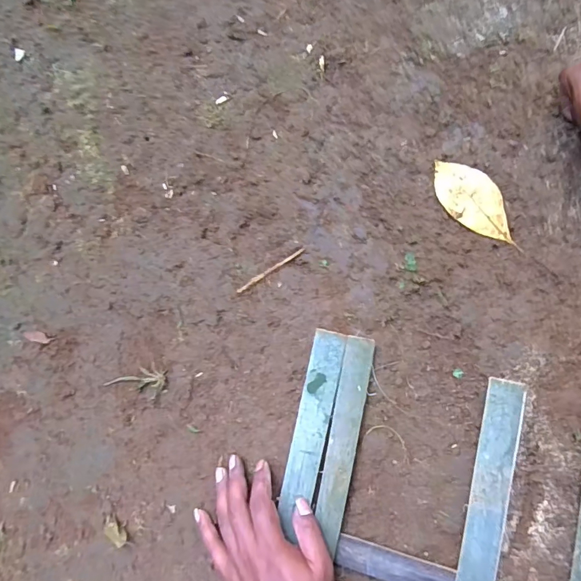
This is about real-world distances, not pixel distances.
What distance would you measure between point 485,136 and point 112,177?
1.356ft

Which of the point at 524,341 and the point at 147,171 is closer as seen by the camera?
the point at 524,341

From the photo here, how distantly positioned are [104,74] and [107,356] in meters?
0.336

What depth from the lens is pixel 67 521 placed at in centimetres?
49.0

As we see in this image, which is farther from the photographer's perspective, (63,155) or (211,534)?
(63,155)

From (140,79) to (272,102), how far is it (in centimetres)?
16.4

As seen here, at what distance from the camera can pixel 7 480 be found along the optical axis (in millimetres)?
502

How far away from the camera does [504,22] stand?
0.444 metres

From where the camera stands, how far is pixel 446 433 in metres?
0.425

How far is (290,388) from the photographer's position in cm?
45.5

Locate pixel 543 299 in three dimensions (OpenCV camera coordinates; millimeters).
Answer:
(250, 9, 421)

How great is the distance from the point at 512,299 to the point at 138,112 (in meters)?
0.462

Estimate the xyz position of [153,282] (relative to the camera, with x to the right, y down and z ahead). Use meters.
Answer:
(-0.155, -0.009, 0.481)

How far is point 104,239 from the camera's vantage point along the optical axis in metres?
0.489

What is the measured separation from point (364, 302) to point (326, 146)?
0.174 m

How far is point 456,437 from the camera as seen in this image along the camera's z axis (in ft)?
1.388

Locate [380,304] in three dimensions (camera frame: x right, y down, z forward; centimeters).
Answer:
(9.4, 1.5, 44.2)

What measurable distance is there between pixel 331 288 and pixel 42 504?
1.377 ft

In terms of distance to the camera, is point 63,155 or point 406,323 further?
point 63,155

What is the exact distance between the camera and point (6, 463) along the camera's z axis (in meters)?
0.504

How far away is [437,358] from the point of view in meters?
0.433
